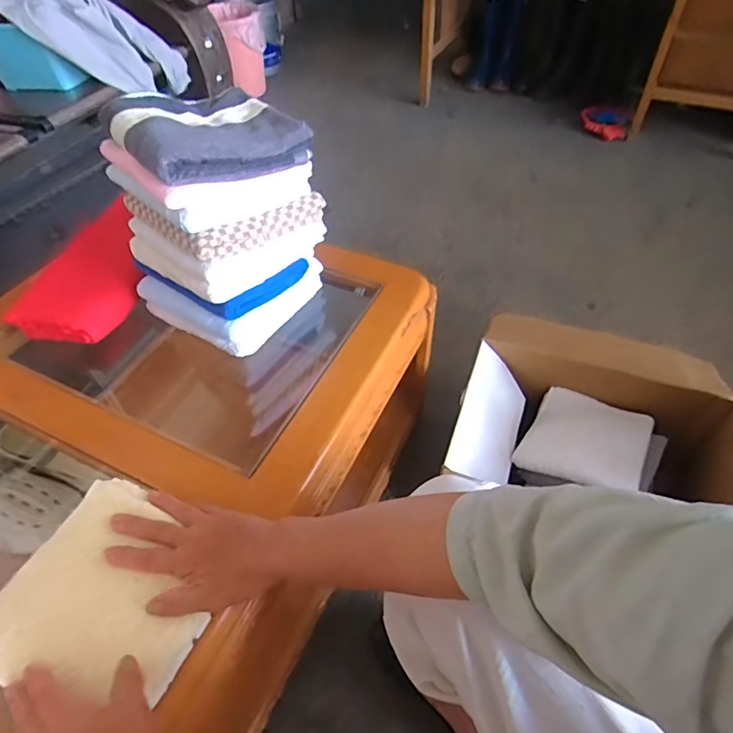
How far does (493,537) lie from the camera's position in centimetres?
29.7

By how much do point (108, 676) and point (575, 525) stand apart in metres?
0.361

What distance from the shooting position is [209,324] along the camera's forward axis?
0.632 metres

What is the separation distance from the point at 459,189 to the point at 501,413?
1045mm

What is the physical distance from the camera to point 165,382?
3.042 ft

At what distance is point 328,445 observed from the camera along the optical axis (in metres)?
0.578

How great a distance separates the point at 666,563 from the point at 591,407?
0.682 meters

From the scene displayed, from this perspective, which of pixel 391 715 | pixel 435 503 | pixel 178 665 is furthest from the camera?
pixel 391 715

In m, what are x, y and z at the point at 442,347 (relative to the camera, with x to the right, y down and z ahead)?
(0.175, -0.044, 1.165)

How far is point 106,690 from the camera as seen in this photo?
373 millimetres

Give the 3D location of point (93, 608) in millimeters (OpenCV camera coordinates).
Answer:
(-236, 210, 437)

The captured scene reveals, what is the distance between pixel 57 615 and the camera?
43.3 centimetres

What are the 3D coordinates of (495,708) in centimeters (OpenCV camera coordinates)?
(10.4, 27.4, 40.4)

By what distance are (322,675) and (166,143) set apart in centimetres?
72.6

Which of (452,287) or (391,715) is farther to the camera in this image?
(452,287)

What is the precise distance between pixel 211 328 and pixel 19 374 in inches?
9.65

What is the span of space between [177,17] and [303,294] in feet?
4.215

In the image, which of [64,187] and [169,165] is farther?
[64,187]

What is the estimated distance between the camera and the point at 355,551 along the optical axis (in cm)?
37.2

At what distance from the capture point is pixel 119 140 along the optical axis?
0.543 meters

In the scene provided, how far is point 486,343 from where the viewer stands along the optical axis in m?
0.851

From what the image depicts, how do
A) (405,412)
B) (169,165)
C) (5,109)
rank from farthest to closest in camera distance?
(5,109) → (405,412) → (169,165)

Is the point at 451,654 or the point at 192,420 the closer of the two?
the point at 451,654
